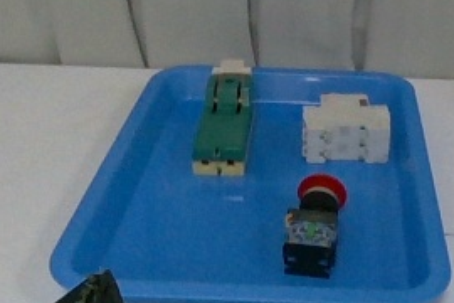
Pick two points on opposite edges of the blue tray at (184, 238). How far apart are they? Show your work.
Physical span ≈ 25.9 cm
Edge pixels: (95, 179), (434, 196)
Apparent span = √((434 − 95)² + (196 − 179)²) = 339 px
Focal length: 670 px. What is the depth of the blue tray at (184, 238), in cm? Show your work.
Depth = focal length × physical span ÷ apparent span = 670 × 25.9 ÷ 339 = 51.2 cm
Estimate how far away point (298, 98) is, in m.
0.69
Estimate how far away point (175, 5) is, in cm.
68.5
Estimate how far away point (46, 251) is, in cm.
48.8
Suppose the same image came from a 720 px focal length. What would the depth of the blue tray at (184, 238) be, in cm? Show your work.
Depth = focal length × physical span ÷ apparent span = 720 × 25.9 ÷ 339 = 55.0 cm
